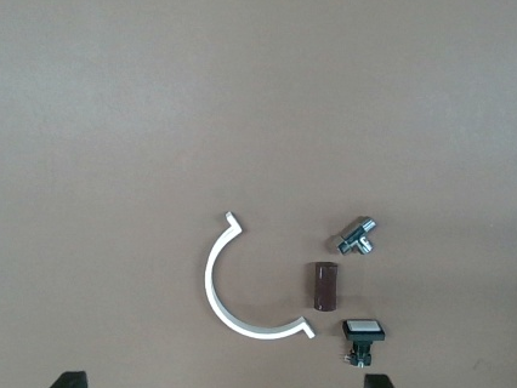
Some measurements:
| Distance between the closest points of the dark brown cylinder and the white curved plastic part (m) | 0.019 |
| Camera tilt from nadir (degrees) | 6 |
